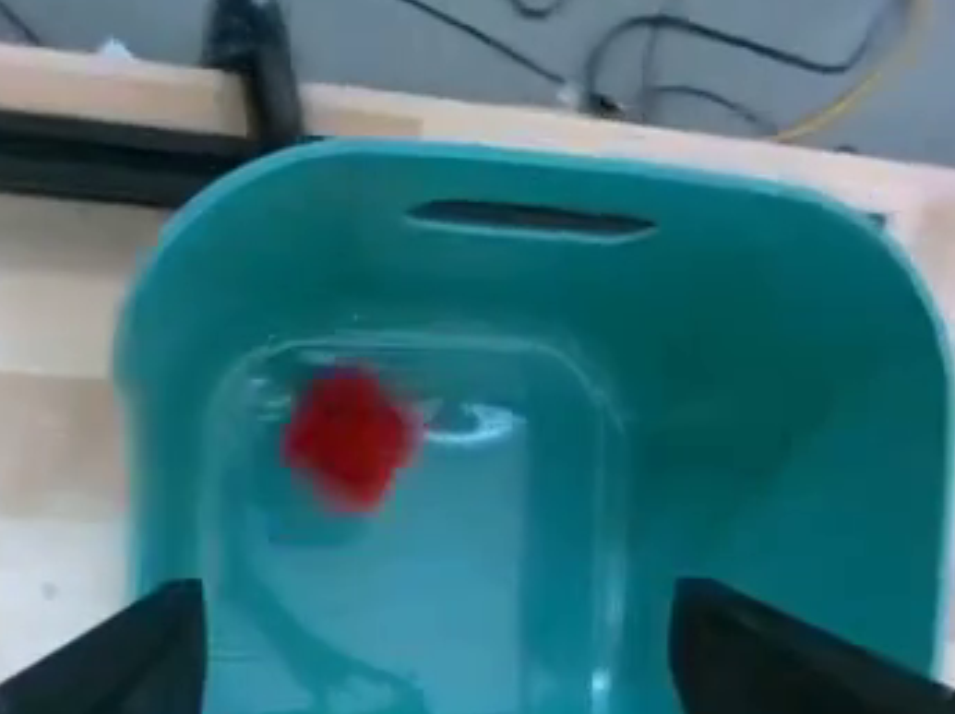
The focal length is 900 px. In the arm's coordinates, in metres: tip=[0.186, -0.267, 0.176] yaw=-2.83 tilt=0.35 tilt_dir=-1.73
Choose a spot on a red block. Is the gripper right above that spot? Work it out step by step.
Red block: pixel (344, 435)
Going straight down, the gripper lands at: (315, 501)
Gap right in the picture ≈ 0.007 m
Gap up in the picture ≈ 0.021 m
Picture right, in the arm's axes = (cos(yaw), sin(yaw)) = (cos(-2.83), sin(-2.83)) = (-0.952, -0.307)
Picture up, in the arm's axes = (-sin(yaw), cos(yaw)) = (0.307, -0.952)
Move = gap right · picture right + gap up · picture up = 0.007 · (-0.952, -0.307) + 0.021 · (0.307, -0.952) = (0.000, -0.022) m
Target = tip + move = (0.186, -0.267) + (0.000, -0.022) = (0.186, -0.289) m
Distance to move = √(0.000² + (-0.022)²) = 0.022 m
Lined up (within 0.02 m)? 0.022 ≥ 0.02, so no
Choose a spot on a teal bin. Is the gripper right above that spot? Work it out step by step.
Teal bin: pixel (823, 397)
Going straight down, the gripper lands at: (315, 501)
Gap right in the picture ≈ 0.125 m
Gap up in the picture ≈ 0.032 m
Picture right, in the arm's axes = (cos(yaw), sin(yaw)) = (cos(-2.83), sin(-2.83)) = (-0.952, -0.307)
Picture up, in the arm's axes = (-sin(yaw), cos(yaw)) = (0.307, -0.952)
Move = gap right · picture right + gap up · picture up = 0.125 · (-0.952, -0.307) + 0.032 · (0.307, -0.952) = (-0.109, -0.069) m
Target = tip + move = (0.186, -0.267) + (-0.109, -0.069) = (0.077, -0.336) m
Distance to move = √((-0.109)² + (-0.069)²) = 0.129 m
Lined up (within 0.02 m)? 0.129 ≥ 0.02, so no
